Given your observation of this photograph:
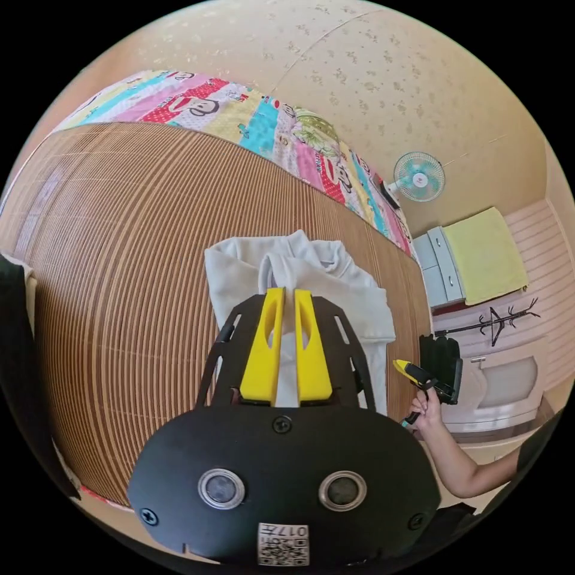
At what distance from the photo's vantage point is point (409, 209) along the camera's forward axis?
1.238 meters

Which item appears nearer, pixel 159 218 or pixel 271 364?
pixel 271 364

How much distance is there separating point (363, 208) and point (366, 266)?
301mm

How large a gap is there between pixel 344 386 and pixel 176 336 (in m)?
0.205

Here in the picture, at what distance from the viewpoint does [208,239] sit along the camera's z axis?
0.235m

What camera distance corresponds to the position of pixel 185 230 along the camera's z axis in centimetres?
21.7

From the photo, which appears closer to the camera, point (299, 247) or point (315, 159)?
point (299, 247)

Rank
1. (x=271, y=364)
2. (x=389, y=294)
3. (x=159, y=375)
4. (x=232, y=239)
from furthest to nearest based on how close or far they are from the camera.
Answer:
(x=389, y=294), (x=232, y=239), (x=159, y=375), (x=271, y=364)

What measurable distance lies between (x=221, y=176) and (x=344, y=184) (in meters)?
0.510

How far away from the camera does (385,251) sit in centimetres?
59.8

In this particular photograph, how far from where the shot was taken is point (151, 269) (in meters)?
0.179

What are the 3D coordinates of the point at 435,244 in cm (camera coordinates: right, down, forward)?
(152.8, -50.8, 133.7)

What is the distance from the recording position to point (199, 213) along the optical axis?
0.767 feet

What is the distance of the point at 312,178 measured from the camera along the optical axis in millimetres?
468

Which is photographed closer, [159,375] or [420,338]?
[159,375]

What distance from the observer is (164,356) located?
0.546 feet

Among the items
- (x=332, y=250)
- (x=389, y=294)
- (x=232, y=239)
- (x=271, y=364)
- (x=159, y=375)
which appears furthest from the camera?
(x=389, y=294)

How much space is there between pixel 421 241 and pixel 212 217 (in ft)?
6.732

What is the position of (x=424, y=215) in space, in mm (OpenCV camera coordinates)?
(1356, -779, 1260)

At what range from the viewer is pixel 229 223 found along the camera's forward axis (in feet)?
0.857

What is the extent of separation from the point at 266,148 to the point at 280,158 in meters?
0.051

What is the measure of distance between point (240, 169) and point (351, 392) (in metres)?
0.416

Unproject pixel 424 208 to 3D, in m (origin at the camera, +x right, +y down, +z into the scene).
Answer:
(1.293, -0.809, 1.190)
